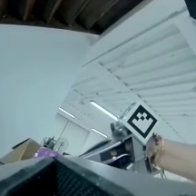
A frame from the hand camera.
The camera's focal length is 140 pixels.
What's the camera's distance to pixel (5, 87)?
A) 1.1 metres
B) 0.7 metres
A
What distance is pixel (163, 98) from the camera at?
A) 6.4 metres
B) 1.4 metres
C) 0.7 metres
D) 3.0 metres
D
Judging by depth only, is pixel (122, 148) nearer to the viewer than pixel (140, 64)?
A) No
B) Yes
B
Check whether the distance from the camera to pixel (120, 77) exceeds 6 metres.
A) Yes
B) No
B
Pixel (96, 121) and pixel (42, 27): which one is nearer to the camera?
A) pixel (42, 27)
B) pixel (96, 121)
A
